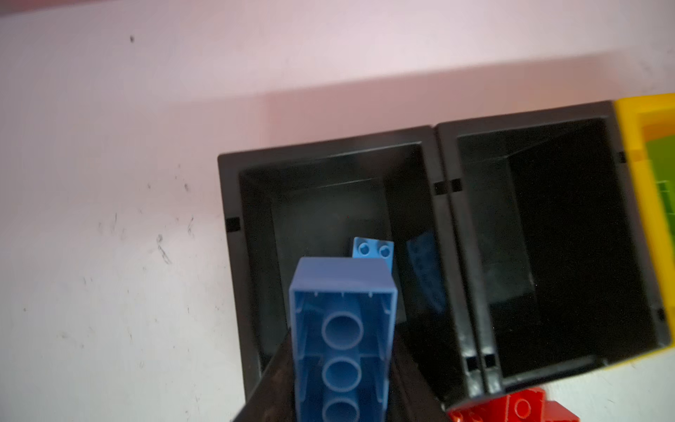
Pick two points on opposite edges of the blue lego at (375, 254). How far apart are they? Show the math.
Real size: about 3.2 cm
Edge pixels: (352, 251), (392, 257)
Size in the image = sqrt((392 - 352)^2 + (257 - 251)^2) = 40 px
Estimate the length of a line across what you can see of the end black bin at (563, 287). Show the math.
Real size: about 17.6 cm
Edge pixels: (519, 113), (580, 372)
Size in the image = sqrt((580 - 519)^2 + (372 - 113)^2) = 266 px
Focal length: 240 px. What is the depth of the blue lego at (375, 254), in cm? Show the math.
Distance from the camera = focal length * real size / size in the image = 240 * 3.2 / 40 = 19.2 cm
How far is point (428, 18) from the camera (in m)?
0.23
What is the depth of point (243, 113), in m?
0.21
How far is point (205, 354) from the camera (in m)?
0.19
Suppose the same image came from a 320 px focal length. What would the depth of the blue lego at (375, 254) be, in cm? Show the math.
Distance from the camera = focal length * real size / size in the image = 320 * 3.2 / 40 = 25.6 cm
